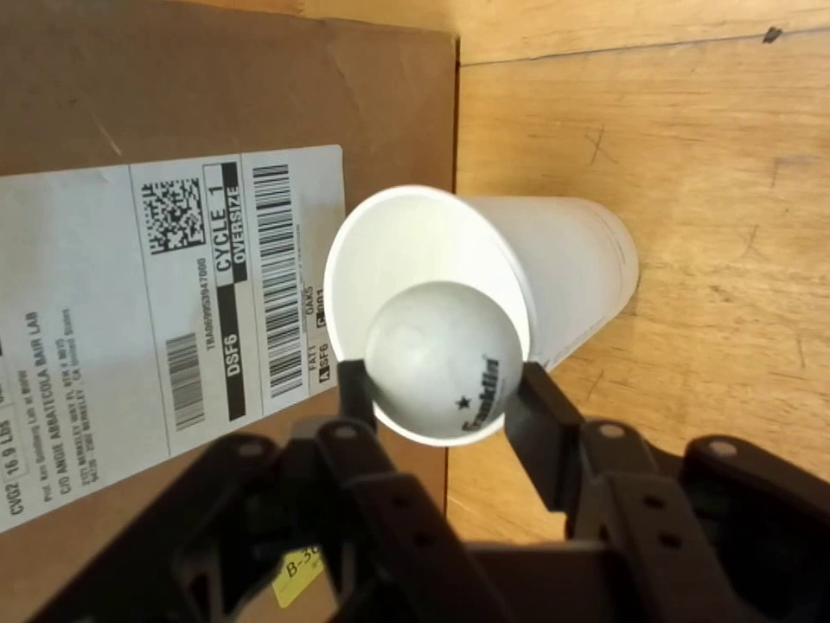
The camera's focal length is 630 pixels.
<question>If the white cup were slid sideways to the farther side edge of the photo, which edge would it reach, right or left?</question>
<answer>Left.</answer>
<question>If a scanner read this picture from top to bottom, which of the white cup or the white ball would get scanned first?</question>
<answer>The white cup.</answer>
